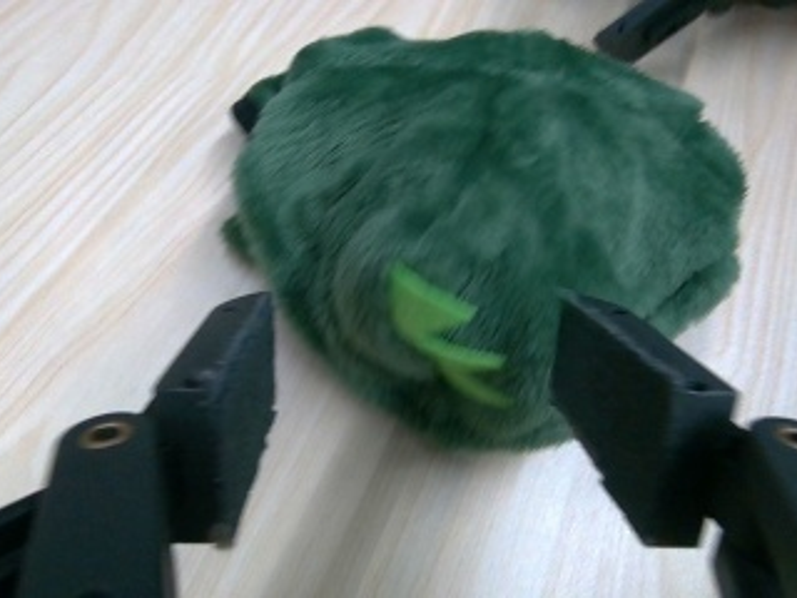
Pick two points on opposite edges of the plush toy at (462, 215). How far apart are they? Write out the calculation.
Physical size ≈ 13.2 cm
Endpoints: (316, 347), (629, 66)
Size in the image = sqrt((629 - 316)^2 + (347 - 66)^2) = 421 px
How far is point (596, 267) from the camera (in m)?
0.128
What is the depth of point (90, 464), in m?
0.061
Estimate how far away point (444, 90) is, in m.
0.153
